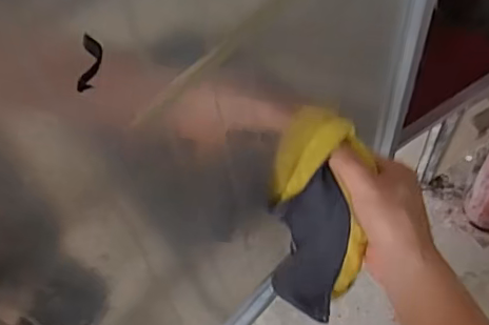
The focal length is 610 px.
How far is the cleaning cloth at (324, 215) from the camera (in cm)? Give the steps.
Edges: (328, 109), (307, 316)
True size ≈ 16.2 cm
Size in pixels = √((328 - 307)² + (316 - 109)²) = 208 px
Depth = focal length · true size / size in pixels = 610 · 16.2 / 208 = 47.5 cm
